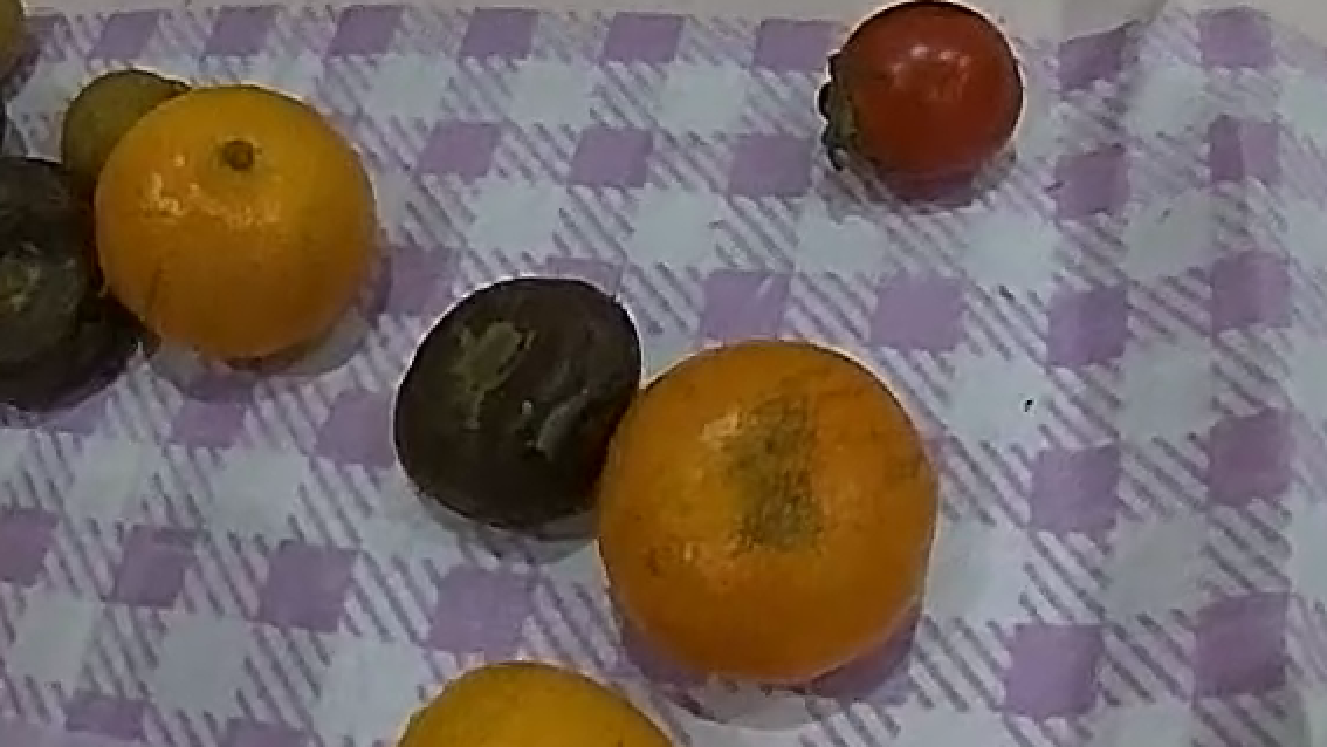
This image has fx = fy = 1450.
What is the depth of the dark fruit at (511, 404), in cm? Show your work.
True span ≈ 3.4 cm
Edge pixels: (466, 518), (563, 277)
Span in the image = √((563 - 466)² + (518 - 277)²) = 260 px
Distance from the camera = focal length × true span / span in the image = 1450 × 3.4 / 260 = 19.0 cm
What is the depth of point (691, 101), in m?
0.233
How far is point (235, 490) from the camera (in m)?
0.208
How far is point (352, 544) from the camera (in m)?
0.201
